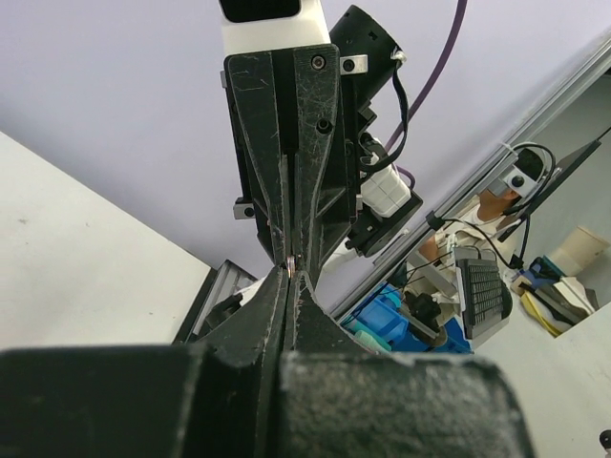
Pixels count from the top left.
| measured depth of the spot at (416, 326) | 1494 millimeters |
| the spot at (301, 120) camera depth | 182 millimeters |
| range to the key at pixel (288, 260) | 158 millimeters |
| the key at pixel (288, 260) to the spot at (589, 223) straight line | 3239 millimeters |
